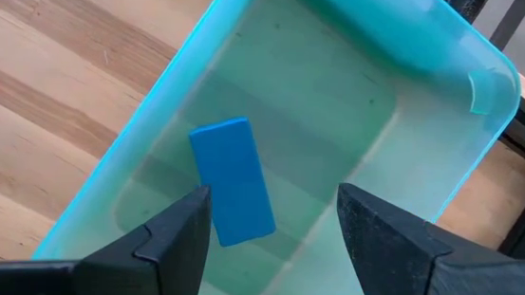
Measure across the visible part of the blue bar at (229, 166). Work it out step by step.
Physical span ≈ 6.3 cm
Edge pixels: (218, 123), (249, 240)
Span in the image = √((249 − 218)² + (240 − 123)²) = 121 px
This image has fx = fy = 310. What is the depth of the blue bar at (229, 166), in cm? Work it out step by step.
Distance from the camera = focal length × physical span ÷ span in the image = 310 × 6.3 ÷ 121 = 16.1 cm
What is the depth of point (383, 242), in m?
0.076
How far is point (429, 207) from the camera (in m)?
0.139
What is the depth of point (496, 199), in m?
0.216
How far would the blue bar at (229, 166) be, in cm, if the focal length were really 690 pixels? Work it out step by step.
Distance from the camera = focal length × physical span ÷ span in the image = 690 × 6.3 ÷ 121 = 35.9 cm
